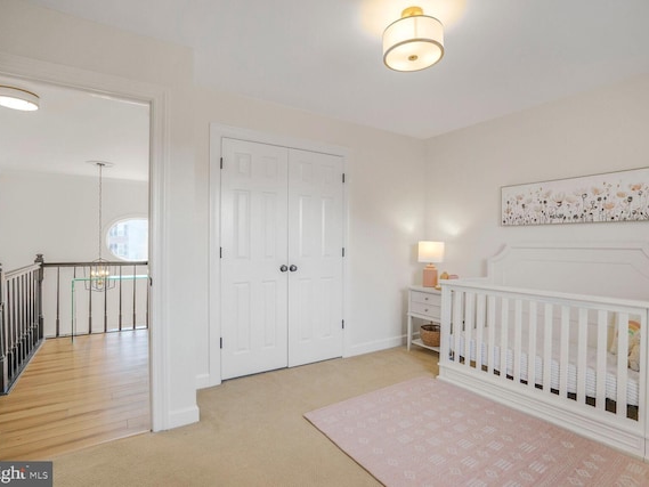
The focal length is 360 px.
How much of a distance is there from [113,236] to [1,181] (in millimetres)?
1747

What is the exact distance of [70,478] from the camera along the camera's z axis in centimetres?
178

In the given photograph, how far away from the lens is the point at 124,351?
3.97m

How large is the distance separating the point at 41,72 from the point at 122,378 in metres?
2.42

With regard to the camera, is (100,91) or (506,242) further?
(506,242)

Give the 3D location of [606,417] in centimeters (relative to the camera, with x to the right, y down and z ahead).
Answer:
(162, 100, 200)

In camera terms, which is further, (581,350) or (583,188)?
(583,188)

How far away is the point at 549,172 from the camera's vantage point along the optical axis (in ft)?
9.88

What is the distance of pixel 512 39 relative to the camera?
2057mm

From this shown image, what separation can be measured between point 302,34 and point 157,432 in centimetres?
251

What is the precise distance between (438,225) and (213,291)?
8.13 ft

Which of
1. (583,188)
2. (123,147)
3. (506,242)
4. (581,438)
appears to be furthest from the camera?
(123,147)

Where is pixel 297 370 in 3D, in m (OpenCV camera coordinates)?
(-0.24, 1.14, 3.25)

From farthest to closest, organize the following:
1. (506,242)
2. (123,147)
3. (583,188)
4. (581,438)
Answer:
(123,147), (506,242), (583,188), (581,438)

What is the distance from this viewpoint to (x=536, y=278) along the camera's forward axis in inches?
119

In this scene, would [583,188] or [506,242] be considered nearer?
[583,188]

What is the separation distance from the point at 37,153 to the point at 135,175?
62.1 inches

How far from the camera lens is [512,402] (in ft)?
8.06

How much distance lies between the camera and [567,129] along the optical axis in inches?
113

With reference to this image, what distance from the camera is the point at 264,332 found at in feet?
10.4

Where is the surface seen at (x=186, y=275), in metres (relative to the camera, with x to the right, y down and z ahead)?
(-0.86, 0.20, 2.29)

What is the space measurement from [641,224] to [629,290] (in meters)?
0.48

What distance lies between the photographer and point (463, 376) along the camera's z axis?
2.80m
